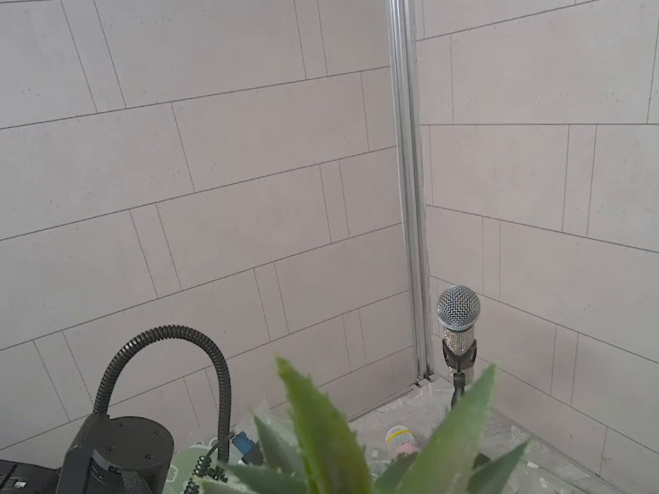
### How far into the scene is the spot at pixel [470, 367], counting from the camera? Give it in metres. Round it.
Roughly 0.64 metres.

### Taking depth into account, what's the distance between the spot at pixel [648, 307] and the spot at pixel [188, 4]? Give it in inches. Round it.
It's about 28 inches.

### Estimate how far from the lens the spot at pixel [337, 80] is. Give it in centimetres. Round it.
82 centimetres, roughly.

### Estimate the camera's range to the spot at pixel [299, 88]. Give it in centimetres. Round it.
It's roughly 79 centimetres from the lens.

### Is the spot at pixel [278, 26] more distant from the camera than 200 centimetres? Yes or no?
no

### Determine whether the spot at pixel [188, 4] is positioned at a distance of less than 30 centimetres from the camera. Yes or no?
no

